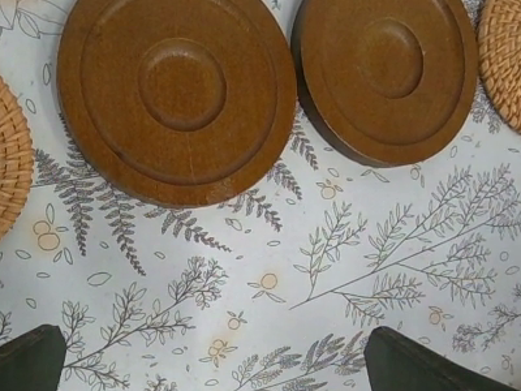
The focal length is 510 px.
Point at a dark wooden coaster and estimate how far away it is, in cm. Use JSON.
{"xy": [177, 71], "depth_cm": 22.6}
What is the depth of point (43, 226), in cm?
21.7
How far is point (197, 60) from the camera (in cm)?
22.8
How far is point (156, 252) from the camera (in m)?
0.234
